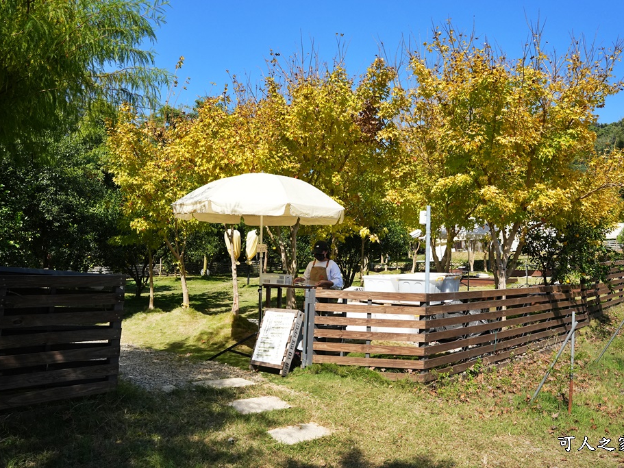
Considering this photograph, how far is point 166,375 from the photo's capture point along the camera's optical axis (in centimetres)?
644

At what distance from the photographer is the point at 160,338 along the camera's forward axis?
10.7 metres

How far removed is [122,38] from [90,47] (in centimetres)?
38

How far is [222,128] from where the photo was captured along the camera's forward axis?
12635mm

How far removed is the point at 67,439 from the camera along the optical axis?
13.0 ft

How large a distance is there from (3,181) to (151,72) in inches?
323

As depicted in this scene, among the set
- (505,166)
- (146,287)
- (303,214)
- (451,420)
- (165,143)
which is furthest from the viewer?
(146,287)

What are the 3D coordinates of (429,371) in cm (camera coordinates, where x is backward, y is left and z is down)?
(-659, -151, 177)

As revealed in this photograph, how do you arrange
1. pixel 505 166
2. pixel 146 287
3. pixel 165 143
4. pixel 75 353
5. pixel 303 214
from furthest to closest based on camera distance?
pixel 146 287
pixel 165 143
pixel 505 166
pixel 303 214
pixel 75 353

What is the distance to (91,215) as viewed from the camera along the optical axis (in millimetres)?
13985

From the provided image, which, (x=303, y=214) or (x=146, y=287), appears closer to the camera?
(x=303, y=214)

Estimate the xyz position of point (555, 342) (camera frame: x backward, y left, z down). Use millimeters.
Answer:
(-9760, -4673, 2086)

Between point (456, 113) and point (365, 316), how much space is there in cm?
495

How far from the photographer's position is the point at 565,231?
1133 centimetres

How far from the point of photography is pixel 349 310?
6.71 m

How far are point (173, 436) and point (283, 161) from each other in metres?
7.18

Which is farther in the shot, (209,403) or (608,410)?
(608,410)

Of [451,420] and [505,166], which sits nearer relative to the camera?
[451,420]

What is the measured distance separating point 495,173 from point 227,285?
16098 millimetres

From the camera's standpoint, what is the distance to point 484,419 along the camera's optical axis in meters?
5.67

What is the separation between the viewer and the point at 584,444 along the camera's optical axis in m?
5.13

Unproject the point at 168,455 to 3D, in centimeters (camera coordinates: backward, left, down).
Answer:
(-394, 110, 169)

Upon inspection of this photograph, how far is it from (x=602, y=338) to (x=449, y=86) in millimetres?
6325
